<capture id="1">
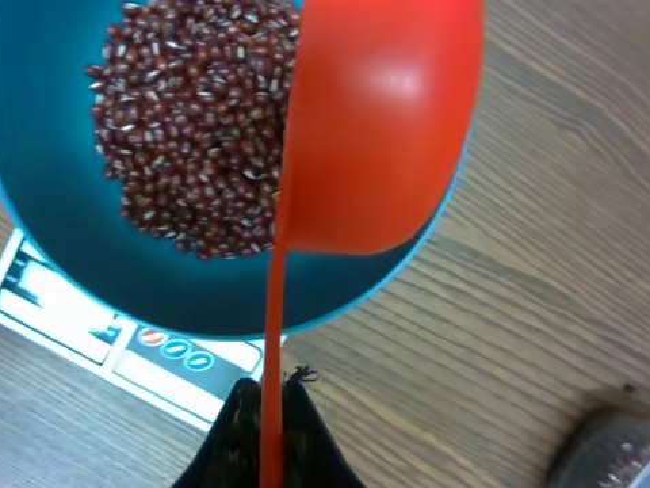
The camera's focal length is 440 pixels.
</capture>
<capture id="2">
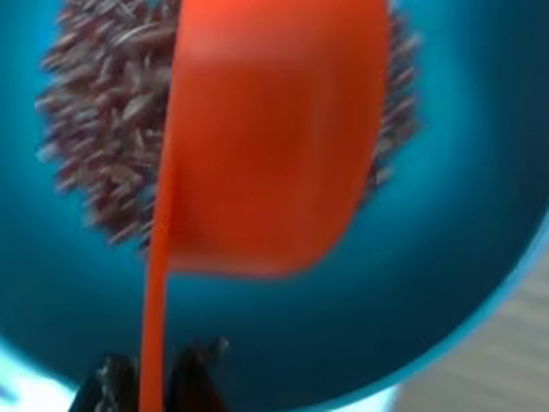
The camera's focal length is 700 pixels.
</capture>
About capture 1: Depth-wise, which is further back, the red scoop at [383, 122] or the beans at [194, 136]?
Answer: Depth comparison of the red scoop at [383, 122] and the beans at [194, 136]: the farther is the beans.
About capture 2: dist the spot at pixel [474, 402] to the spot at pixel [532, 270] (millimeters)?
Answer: In the real scene, the spot at pixel [474, 402] and the spot at pixel [532, 270] are separated by 48 millimeters, point to point.
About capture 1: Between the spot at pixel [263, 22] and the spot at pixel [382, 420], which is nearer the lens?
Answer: Measured from the camera, the closer of the spot at pixel [382, 420] and the spot at pixel [263, 22] is the spot at pixel [263, 22].
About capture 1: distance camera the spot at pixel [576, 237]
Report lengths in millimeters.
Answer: From where the picture was taken, the spot at pixel [576, 237] is about 282 millimeters away.
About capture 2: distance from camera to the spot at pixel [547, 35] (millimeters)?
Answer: From where the picture was taken, the spot at pixel [547, 35] is about 157 millimeters away.
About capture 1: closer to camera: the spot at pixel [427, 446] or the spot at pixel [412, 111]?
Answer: Measured from the camera, the closer of the spot at pixel [427, 446] and the spot at pixel [412, 111] is the spot at pixel [412, 111].
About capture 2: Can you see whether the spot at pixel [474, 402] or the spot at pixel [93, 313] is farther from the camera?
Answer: Of the spot at pixel [474, 402] and the spot at pixel [93, 313], the one farther from the camera is the spot at pixel [474, 402].
